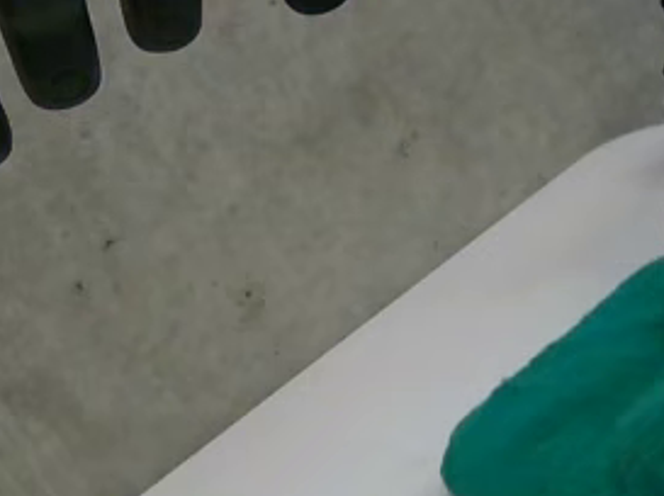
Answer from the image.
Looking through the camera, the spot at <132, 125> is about 72 cm away.
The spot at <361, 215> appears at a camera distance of 83 cm.
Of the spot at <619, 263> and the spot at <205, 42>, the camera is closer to the spot at <619, 263>.
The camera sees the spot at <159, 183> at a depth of 73 cm.
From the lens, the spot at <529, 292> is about 67 cm away.
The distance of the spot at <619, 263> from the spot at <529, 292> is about 7 cm.
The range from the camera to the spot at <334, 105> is 82 cm.
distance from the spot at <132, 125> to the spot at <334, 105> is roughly 18 cm
